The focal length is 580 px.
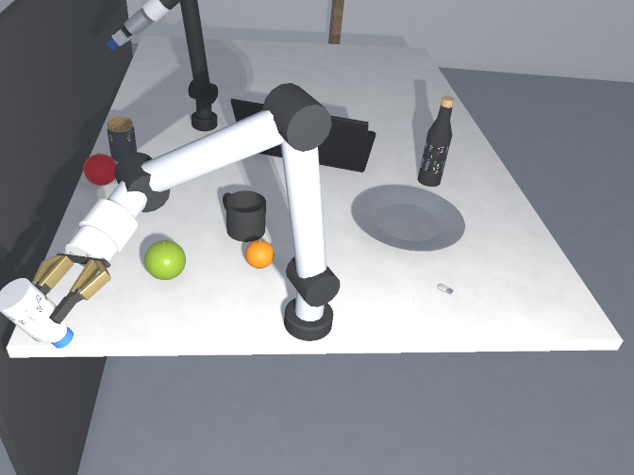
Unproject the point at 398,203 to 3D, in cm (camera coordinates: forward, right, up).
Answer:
(141.4, 20.0, 8.4)

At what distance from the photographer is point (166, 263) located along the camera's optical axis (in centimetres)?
108.8

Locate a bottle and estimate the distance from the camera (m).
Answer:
(437,145), 1.423 m

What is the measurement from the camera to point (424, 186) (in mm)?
1495

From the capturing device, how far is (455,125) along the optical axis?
179.4 centimetres

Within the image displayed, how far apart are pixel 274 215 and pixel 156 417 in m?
0.799

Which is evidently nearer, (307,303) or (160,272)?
(307,303)

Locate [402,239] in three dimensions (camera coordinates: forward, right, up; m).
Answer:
(1.296, 0.192, -0.005)

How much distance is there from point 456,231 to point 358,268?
266mm

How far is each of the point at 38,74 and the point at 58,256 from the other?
1.976 ft

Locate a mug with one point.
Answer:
[245,221]

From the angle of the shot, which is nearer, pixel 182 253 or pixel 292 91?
pixel 292 91

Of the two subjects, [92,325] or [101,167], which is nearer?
[92,325]

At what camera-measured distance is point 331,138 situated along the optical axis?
4.638 feet

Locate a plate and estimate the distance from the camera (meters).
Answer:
(408, 218), 1.366 meters

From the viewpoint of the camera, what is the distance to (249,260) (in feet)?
3.800

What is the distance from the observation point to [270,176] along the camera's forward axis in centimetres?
147.0

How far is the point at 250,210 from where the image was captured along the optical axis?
1.299 metres

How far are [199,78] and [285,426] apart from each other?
1038 mm

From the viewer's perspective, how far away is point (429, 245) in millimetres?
1273

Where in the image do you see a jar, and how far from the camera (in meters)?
(121,137), 1.418 meters
